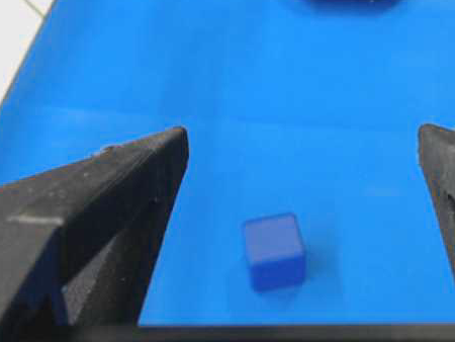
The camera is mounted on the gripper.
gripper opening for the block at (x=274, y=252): 40 millimetres
